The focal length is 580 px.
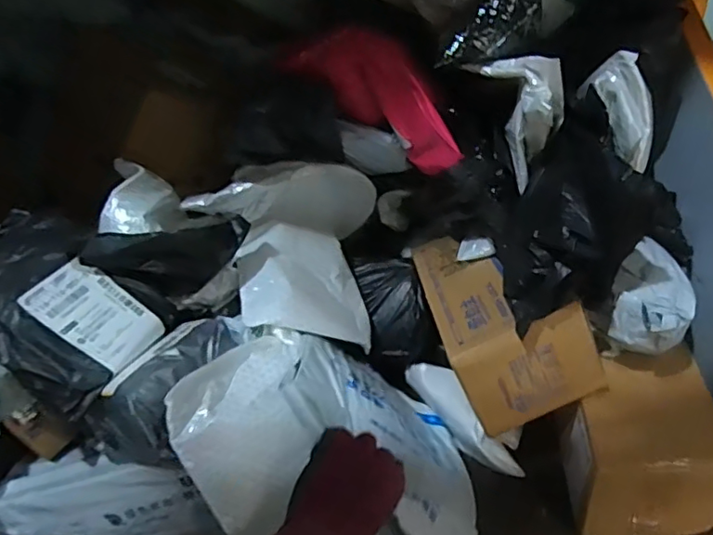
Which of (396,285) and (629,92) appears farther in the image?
(396,285)

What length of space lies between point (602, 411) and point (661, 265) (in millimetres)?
184

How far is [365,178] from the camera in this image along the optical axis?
782 millimetres

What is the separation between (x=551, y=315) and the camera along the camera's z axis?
0.599 metres

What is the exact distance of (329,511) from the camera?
486 millimetres

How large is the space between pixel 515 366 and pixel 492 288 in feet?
0.337

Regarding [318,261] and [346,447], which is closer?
[346,447]

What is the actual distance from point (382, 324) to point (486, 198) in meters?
0.245

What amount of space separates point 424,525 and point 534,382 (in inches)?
7.87

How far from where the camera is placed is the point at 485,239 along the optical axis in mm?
750

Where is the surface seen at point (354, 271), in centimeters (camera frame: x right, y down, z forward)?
(0.1, 0.6, 83.6)

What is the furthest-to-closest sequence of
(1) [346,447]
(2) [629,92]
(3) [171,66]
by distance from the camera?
(3) [171,66]
(2) [629,92]
(1) [346,447]

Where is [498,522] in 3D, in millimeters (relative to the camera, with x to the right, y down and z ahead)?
(187, 334, 741)

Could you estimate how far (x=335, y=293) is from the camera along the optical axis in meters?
0.771

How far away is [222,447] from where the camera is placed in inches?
21.58

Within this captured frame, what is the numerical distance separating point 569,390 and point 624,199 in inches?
9.95

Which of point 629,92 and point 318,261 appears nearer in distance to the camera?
point 629,92

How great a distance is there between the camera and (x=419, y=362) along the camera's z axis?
2.609 feet

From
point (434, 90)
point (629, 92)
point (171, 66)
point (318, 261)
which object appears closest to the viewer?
point (629, 92)

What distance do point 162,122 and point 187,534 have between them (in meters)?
0.436

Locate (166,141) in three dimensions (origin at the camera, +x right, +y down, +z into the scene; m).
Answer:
(-0.211, -0.145, 0.707)

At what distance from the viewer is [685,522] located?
0.628m

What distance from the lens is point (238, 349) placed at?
62.0 centimetres
